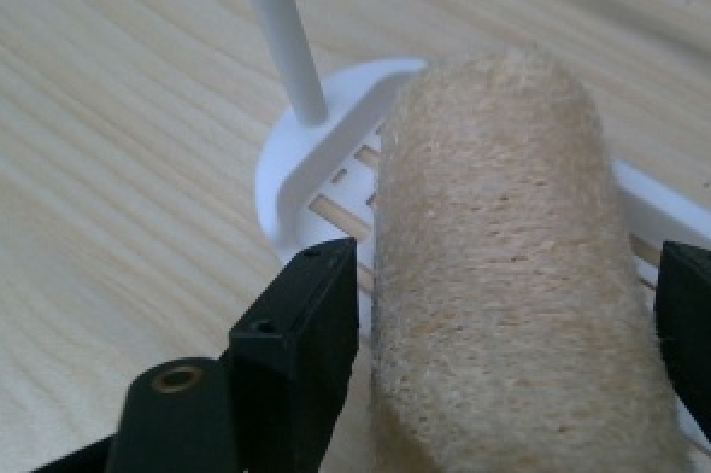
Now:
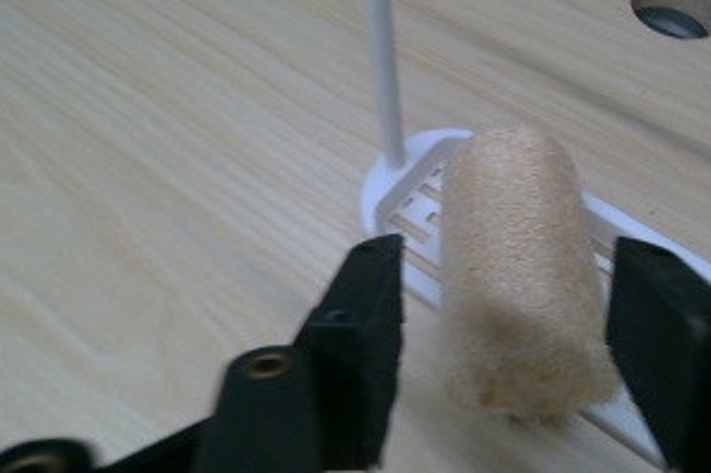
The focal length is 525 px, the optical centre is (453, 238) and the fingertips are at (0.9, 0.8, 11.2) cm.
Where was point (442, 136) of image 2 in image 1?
[389, 71]
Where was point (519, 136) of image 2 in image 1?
[508, 67]
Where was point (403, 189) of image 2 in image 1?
[329, 157]
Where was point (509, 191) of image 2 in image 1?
[493, 168]
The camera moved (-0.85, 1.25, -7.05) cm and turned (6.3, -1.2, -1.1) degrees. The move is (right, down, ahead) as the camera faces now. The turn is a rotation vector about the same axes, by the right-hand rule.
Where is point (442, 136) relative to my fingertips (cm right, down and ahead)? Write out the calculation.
Same point in image 1: (389, 71)
Lens distortion: small
Corrected for the turn = (389, 71) rotated by (-6.3, 1.2, 1.1) degrees = (404, 132)
Parallax in x = 404 - 442 = -38 px
Pixels from centre = 404 - 453 = -49 px
Depth = (focal length * move right - pixels from centre * move ahead) / parallax = (525 * (-0.85) - (-49) * (-7.05)) / (-38) = (-446.25 - 345.45) / (-38) = -791.7 / (-38) = 20.8 cm
Right of the camera = (x - centre x) * depth / focal length = (442 - 453) * 20.8 / 525 = -0.4 cm
Down from the camera = (y - centre y) * depth / focal length = (136 - 238) * 20.8 / 525 = -4.0 cm
Offset = (right, down, depth) - fingertips = (-0.4, -4.0, 20.8) - (0.9, 0.8, 11.2) = (-1.3, -4.8, 9.6) cm
Between the fingers? no
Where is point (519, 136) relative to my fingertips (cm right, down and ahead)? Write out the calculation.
Same point in image 1: (508, 67)
Lens distortion: small
Corrected for the turn = (508, 67) rotated by (-6.3, 1.2, 1.1) degrees = (520, 130)
Parallax in y = 130 - 136 = -6 px, too small to triangulate
Estimated depth ~ 16.5 cm
Right of the camera = (x - centre x) * depth / focal length = (519 - 453) * 16.5 / 525 = 2.1 cm
Down from the camera = (y - centre y) * depth / focal length = (136 - 238) * 16.5 / 525 = -3.2 cm
Offset = (right, down, depth) - fingertips = (2.1, -3.2, 16.5) - (0.9, 0.8, 11.2) = (1.2, -4.0, 5.3) cm
Between the fingers? no
